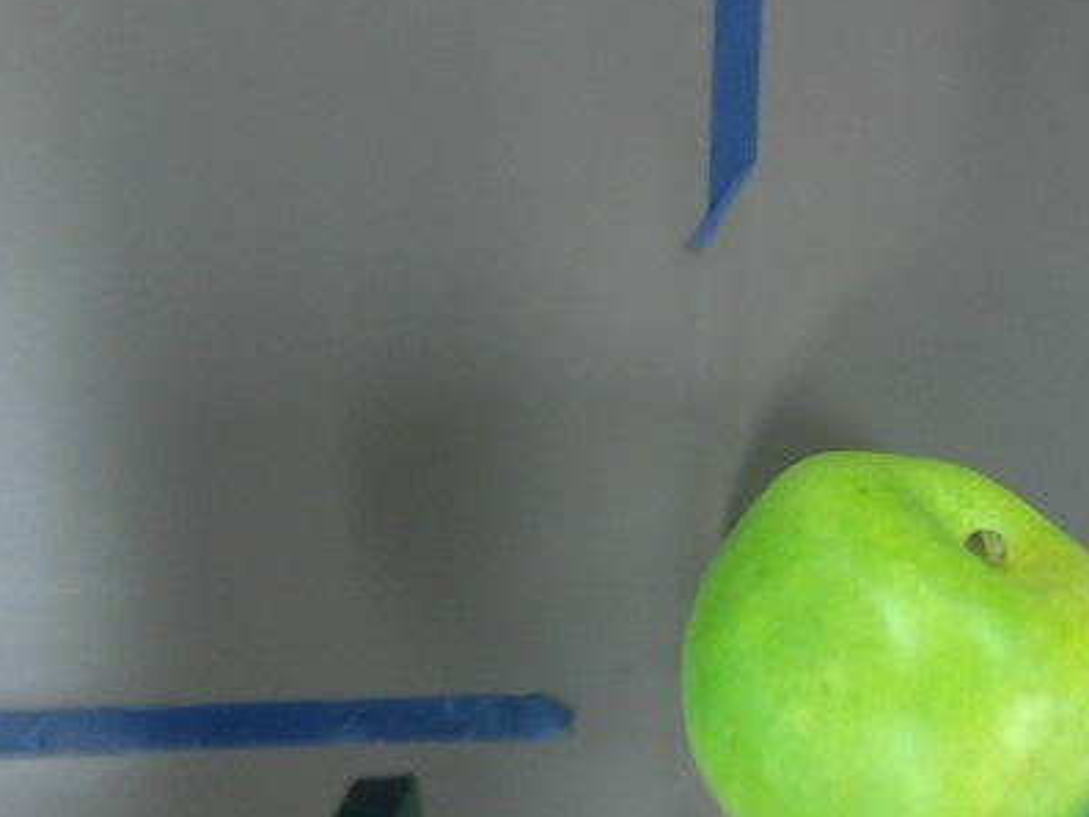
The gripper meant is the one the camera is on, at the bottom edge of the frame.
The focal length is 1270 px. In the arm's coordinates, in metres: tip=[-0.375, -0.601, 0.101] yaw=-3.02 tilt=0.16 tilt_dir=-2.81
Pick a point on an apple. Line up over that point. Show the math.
Apple: at (919, 667)
Where the gripper would land: (726, 657)
Gap right in the image ≈ 0.028 m
Gap up in the image ≈ 0.003 m
Image right, in the arm's axes = (cos(yaw), sin(yaw)) = (cos(-3.02), sin(-3.02)) = (-0.993, -0.121)
Image up, in the arm's axes = (-sin(yaw), cos(yaw)) = (0.121, -0.993)
Move = gap right × image right + gap up × image up = 0.028 × (-0.993, -0.121) + 0.003 × (0.121, -0.993) = (-0.027, -0.006) m
Target = tip + move = (-0.375, -0.601) + (-0.027, -0.006) = (-0.402, -0.607) m
Distance to move = √((-0.027)² + (-0.006)²) = 0.028 m
Lined up before the move (within 0.02 m)? 0.028 ≥ 0.02, so no
